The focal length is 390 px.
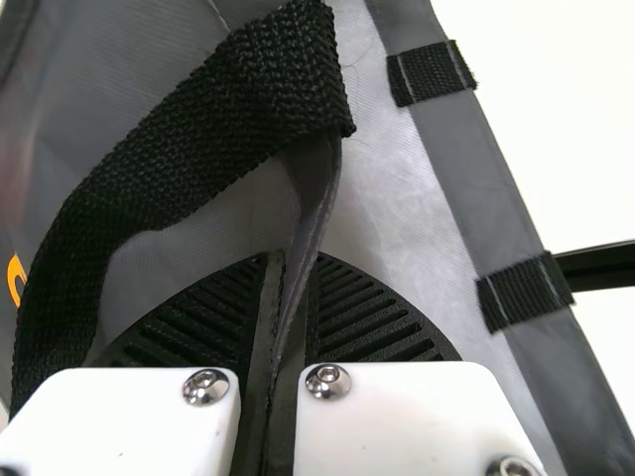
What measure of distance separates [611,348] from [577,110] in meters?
0.239

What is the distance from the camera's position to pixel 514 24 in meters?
0.396

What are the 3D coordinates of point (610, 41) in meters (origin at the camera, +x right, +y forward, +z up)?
(0.256, 0.338, 0.172)

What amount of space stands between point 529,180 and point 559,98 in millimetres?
85

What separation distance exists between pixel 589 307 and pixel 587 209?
4.02 inches

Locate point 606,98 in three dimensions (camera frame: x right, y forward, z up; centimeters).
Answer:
(26.0, 34.8, 12.5)

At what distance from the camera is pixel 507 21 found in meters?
0.400

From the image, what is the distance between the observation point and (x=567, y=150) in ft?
1.253

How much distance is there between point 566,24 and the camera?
0.361 meters

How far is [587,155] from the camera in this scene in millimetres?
369

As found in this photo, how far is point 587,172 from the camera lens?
1.219 ft

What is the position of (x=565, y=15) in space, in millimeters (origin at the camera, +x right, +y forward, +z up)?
(231, 360, 208)

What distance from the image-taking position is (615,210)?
0.360 metres

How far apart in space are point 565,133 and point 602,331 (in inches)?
8.04

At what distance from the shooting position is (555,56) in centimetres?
37.3

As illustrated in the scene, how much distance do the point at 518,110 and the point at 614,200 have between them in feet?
0.425

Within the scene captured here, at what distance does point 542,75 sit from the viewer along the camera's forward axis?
0.384 metres
